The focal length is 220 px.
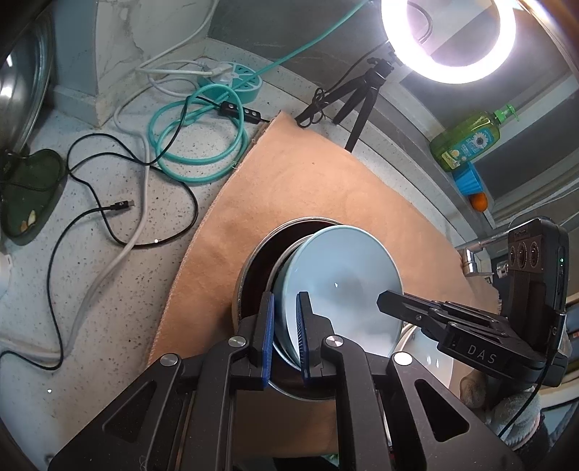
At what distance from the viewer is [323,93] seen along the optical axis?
0.284 metres

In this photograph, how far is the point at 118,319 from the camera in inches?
6.45

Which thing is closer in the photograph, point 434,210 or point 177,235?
point 177,235

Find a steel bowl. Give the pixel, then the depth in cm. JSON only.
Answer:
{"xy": [253, 261], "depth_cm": 13.6}

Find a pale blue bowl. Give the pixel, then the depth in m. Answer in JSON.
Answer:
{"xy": [347, 275], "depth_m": 0.165}

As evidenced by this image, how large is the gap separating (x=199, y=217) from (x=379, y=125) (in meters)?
0.418

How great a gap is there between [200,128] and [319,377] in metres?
0.329

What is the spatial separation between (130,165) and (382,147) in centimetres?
48.9

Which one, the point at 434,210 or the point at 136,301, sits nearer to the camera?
the point at 136,301

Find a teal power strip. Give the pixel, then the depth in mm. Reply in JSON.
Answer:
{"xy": [239, 80], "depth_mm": 309}

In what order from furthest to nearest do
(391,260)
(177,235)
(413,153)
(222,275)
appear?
(413,153) > (177,235) > (222,275) > (391,260)

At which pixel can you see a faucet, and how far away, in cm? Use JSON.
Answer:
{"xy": [470, 257], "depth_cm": 41.8}

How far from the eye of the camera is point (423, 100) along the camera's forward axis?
16.08 inches

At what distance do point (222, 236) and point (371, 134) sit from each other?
1.335 ft

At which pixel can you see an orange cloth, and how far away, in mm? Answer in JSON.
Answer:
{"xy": [307, 181], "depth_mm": 279}

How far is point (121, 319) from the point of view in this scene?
0.166 metres

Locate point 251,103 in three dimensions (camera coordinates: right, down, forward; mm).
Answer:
(-62, -247, 341)

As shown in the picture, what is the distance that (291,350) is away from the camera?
0.379 feet

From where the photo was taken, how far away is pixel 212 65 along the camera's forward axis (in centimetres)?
25.6

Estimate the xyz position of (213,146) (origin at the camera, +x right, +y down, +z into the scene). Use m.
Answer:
(-0.100, -0.131, 0.277)

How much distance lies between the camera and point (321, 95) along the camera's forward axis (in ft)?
0.934

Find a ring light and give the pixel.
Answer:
(448, 40)

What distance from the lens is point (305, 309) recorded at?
102mm
